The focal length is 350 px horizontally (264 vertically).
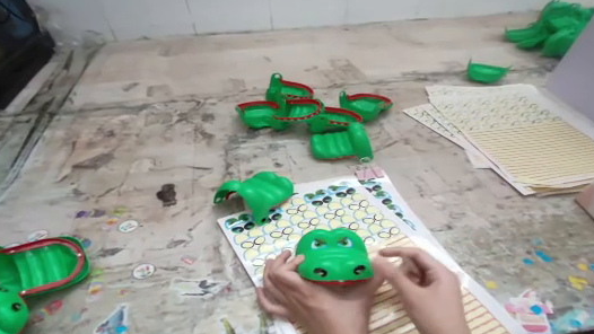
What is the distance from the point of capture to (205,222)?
0.497 m

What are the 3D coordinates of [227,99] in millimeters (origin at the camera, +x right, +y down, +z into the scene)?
(-157, -203, 805)

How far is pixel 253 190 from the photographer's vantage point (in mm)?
470

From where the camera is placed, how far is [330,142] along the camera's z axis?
600 mm

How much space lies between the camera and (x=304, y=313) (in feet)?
1.138

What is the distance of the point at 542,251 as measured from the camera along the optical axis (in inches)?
17.48

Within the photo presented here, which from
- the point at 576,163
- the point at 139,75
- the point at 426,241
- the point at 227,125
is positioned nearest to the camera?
the point at 426,241

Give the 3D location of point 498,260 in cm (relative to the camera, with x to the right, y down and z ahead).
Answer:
(24.9, 15.3, 43.5)

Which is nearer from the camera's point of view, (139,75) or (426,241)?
(426,241)

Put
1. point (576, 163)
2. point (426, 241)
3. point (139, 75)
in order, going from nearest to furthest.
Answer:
point (426, 241) → point (576, 163) → point (139, 75)

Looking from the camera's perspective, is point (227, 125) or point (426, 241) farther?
point (227, 125)

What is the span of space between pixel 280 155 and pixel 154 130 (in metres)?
0.278

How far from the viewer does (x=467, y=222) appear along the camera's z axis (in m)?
0.486

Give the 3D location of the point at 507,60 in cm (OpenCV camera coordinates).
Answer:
(55.2, -36.9, 92.7)

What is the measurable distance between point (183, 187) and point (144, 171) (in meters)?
0.095

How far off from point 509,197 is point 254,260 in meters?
0.388

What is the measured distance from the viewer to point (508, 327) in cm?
36.1

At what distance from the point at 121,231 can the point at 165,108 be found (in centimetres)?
40.5

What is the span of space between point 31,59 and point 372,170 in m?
1.014

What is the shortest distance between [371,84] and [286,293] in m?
0.670

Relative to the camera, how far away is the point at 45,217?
0.521m

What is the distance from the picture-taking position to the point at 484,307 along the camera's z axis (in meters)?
0.374
